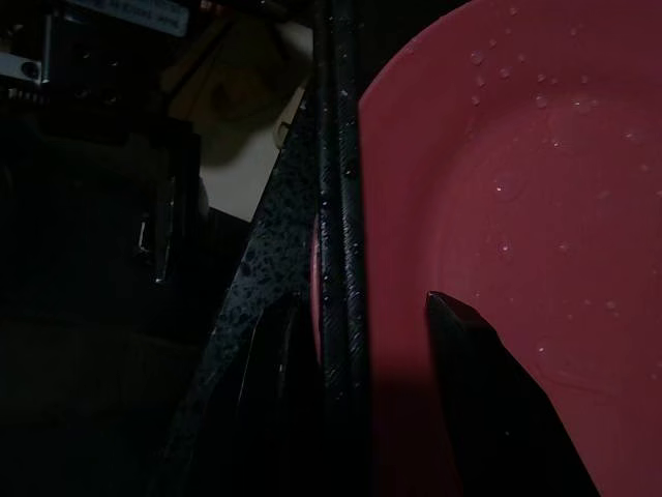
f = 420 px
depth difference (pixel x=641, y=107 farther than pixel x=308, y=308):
3 cm.
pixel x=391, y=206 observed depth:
11 cm.
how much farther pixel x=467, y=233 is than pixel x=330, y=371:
4 cm.
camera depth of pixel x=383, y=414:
9 cm.
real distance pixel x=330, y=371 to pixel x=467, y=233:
6 cm.
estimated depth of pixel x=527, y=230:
13 cm.
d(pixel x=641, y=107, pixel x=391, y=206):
9 cm.
